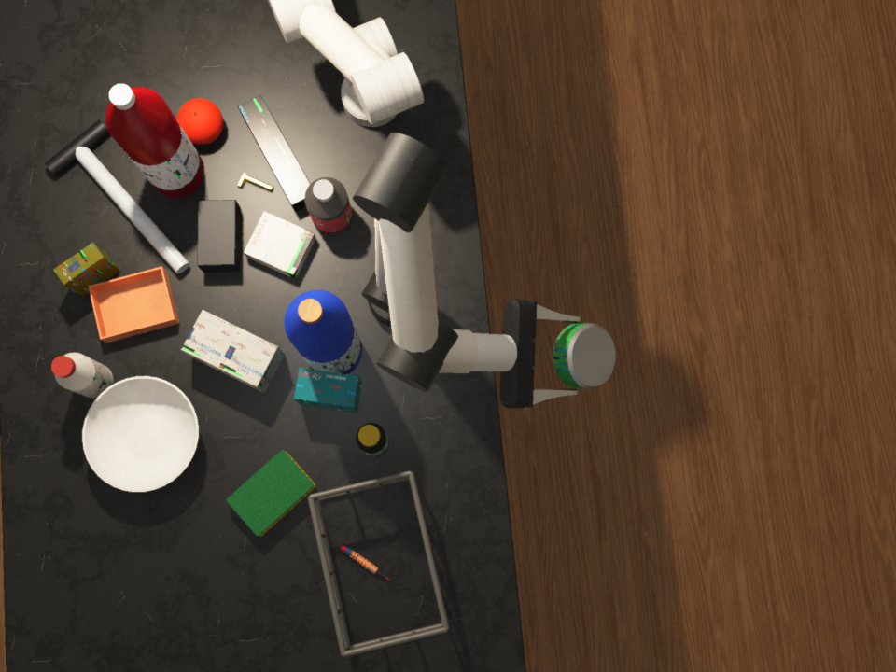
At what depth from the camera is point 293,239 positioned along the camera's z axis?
1699mm

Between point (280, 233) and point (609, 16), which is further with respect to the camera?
point (609, 16)

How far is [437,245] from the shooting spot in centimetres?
173.0

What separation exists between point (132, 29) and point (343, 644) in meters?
1.037

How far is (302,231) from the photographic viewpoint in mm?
1702

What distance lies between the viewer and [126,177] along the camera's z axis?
1747 mm

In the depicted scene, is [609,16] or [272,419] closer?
[272,419]

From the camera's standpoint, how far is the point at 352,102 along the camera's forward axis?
1.734 meters

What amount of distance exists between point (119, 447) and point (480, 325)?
582 millimetres

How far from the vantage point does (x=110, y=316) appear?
5.590 feet

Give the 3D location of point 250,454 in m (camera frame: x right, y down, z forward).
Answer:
(-0.301, 0.180, 1.670)

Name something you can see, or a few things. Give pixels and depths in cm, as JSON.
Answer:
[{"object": "box", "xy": [233, 351], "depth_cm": 162.3}]

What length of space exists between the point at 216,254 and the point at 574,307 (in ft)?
3.584

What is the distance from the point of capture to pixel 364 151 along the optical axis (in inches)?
69.16

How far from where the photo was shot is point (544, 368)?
252.8cm

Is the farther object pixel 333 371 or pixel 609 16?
pixel 609 16

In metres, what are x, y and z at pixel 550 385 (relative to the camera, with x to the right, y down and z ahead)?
(0.235, 0.113, 2.521)

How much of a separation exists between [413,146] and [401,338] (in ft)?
0.795
